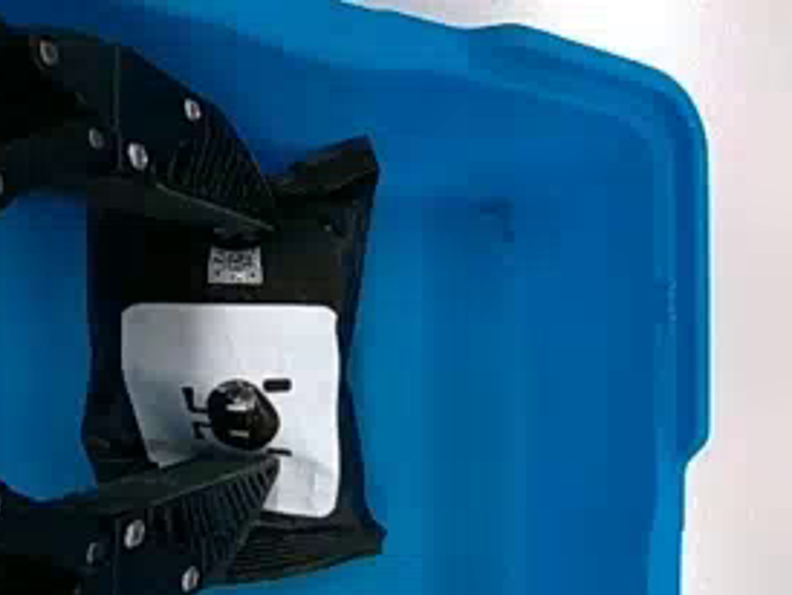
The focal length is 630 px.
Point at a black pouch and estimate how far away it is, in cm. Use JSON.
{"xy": [221, 313], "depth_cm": 17.4}
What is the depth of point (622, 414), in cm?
21.2
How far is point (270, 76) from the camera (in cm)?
15.5
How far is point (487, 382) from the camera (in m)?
0.24
